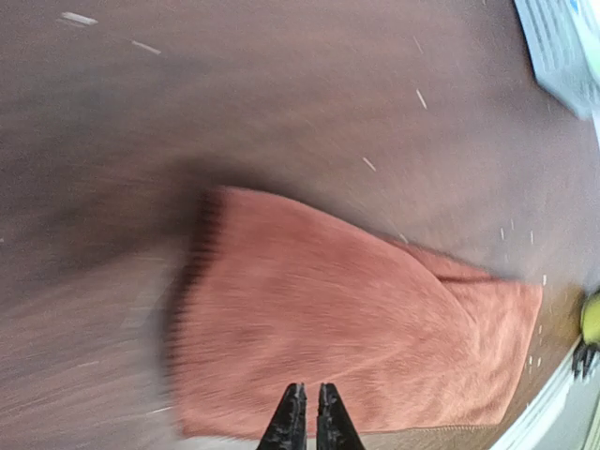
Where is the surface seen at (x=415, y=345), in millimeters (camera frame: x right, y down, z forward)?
(84, 86, 225)

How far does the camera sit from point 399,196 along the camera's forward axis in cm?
21.9

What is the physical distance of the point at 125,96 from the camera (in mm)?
148

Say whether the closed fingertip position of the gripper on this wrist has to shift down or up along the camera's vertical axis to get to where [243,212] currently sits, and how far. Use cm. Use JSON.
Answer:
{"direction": "up", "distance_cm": 6.6}

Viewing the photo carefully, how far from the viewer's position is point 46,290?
0.436 feet

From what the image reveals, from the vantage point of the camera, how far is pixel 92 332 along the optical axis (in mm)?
143

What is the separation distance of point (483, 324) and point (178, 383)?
26.5 cm

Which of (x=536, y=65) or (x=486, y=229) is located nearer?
(x=486, y=229)

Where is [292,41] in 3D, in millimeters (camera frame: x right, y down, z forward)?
(-11, -130, 185)

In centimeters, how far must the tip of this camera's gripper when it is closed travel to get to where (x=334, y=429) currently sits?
2.8

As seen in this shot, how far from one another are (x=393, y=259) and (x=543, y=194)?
0.841 feet

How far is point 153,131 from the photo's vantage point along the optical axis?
15.6 cm

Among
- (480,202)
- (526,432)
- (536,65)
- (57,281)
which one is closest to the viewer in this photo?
(57,281)

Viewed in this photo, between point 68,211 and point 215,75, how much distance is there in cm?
11.5

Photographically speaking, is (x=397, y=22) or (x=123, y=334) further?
(x=397, y=22)

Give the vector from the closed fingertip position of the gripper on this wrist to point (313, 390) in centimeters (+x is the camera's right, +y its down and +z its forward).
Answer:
(0.3, 5.1, 10.0)

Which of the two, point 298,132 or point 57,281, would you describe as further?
point 298,132

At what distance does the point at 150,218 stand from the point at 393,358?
19.1 cm

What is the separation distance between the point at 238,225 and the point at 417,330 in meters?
0.153

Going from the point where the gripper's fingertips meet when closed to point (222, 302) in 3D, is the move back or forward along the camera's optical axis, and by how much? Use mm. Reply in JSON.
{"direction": "forward", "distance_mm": 80}

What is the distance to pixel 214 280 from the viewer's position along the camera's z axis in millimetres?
171

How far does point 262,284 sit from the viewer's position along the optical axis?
0.182 m

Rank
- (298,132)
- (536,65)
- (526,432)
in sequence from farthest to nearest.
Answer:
(526,432)
(536,65)
(298,132)

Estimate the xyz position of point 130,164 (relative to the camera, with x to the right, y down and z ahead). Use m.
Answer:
(-0.097, -0.038, 0.152)

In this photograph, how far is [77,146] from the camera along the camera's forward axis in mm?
139

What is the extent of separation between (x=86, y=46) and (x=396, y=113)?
0.713ft

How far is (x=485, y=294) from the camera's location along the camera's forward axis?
261mm
